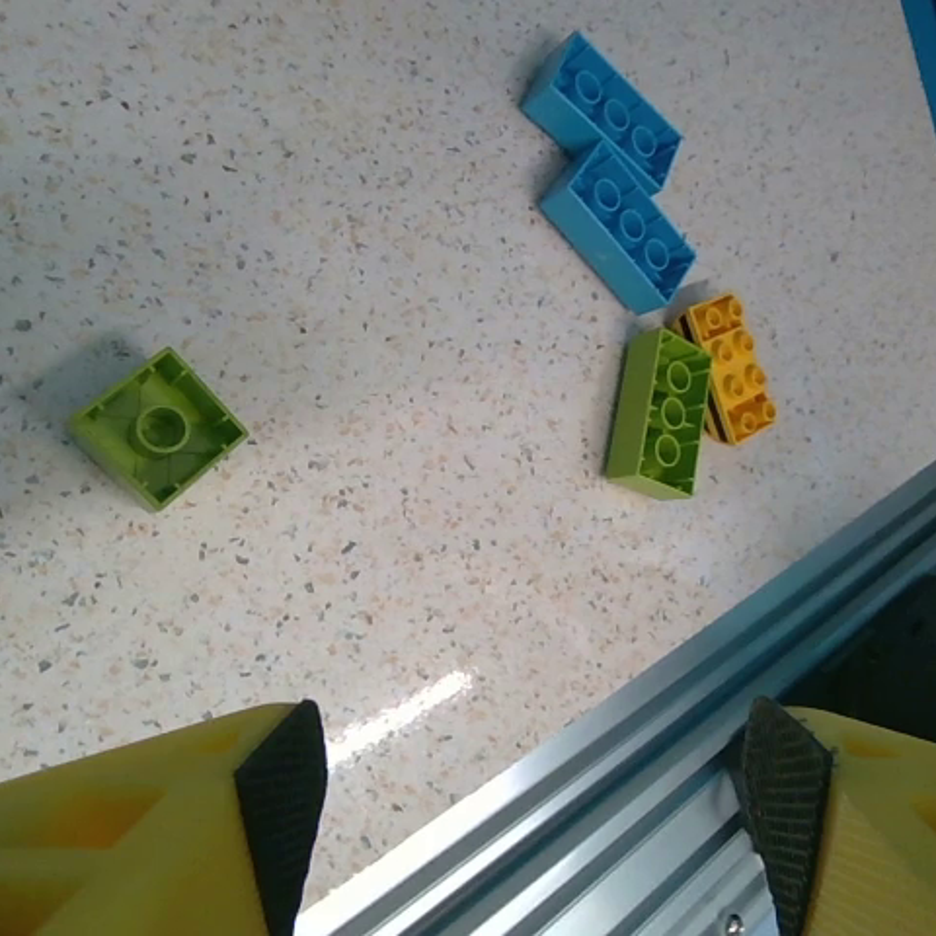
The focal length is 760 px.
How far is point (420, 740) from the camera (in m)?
0.256
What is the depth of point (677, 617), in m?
0.329
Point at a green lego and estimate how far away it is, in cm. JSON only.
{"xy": [156, 429], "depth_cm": 20.1}
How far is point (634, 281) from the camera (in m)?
0.306
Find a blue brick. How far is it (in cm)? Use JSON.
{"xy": [580, 98], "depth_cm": 29.6}
